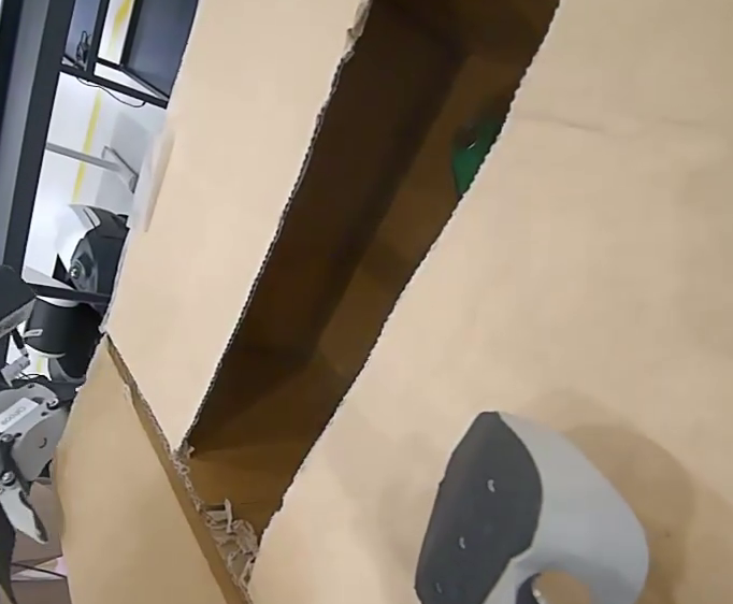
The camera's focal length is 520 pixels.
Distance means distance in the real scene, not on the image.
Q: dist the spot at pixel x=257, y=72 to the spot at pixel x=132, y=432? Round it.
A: 18 cm
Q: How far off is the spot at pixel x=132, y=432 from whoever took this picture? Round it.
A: 25 cm
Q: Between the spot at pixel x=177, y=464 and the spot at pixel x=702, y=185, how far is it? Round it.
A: 21 cm
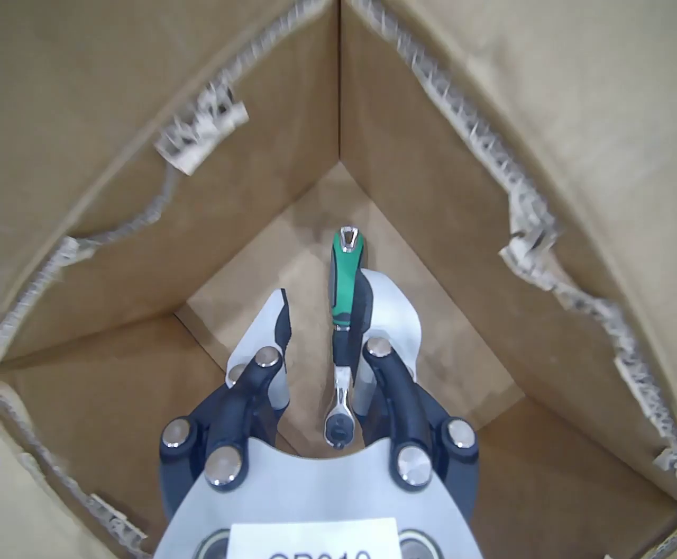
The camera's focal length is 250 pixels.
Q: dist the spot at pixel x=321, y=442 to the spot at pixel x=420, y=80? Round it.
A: 29 cm
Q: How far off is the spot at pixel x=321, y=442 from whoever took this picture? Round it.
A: 25 cm
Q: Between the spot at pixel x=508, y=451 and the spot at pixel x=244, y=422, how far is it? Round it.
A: 26 cm
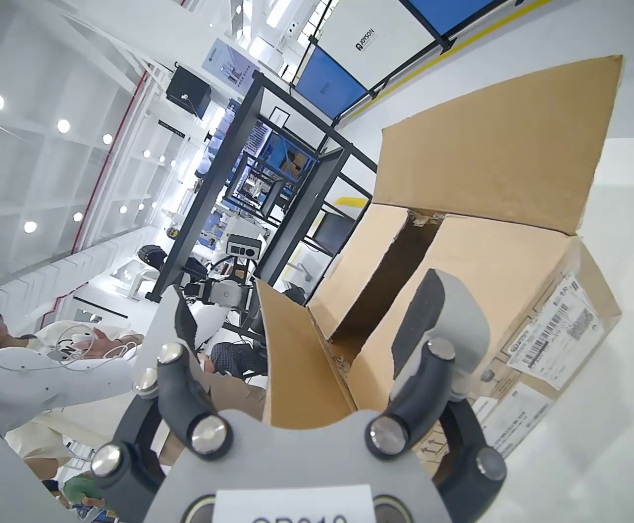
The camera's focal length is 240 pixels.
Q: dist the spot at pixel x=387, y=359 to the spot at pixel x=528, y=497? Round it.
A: 19 cm
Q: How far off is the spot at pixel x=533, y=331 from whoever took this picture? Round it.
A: 17 cm
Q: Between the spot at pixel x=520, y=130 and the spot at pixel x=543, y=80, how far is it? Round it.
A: 4 cm
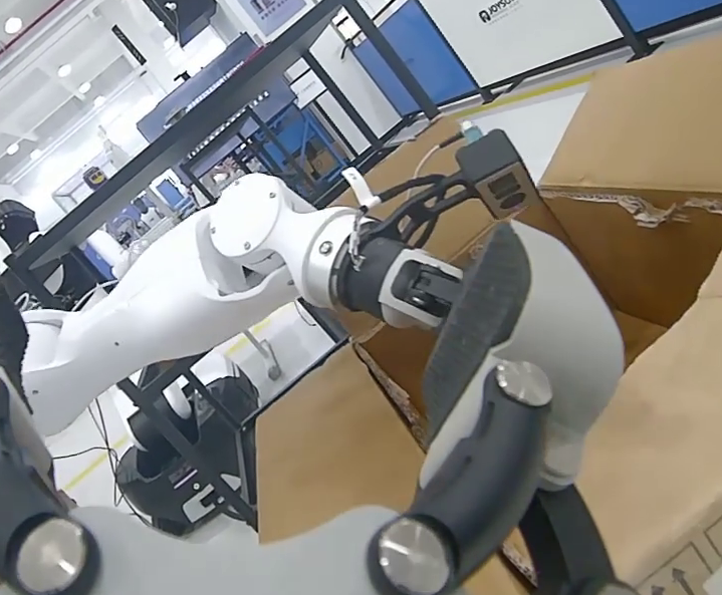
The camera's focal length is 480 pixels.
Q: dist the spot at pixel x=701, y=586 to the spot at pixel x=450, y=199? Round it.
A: 23 cm
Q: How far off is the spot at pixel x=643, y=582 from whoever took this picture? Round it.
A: 22 cm
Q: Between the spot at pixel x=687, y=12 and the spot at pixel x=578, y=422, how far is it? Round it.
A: 308 cm
